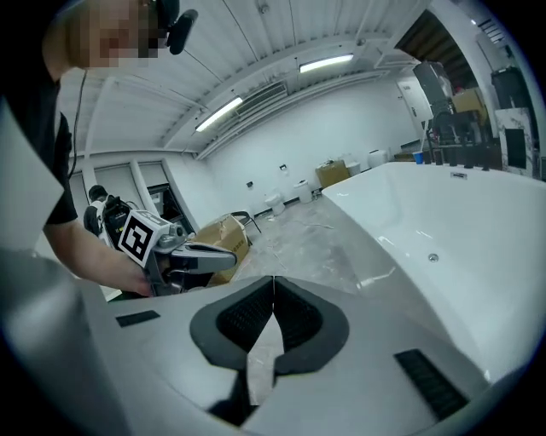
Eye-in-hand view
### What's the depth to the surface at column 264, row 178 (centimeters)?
386

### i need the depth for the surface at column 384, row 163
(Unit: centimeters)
253

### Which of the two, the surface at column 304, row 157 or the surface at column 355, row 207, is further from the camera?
surface at column 304, row 157

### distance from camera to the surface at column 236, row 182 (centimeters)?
408

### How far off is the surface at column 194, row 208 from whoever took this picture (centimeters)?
313

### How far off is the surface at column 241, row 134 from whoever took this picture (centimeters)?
346

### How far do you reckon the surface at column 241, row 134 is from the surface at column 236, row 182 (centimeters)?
150

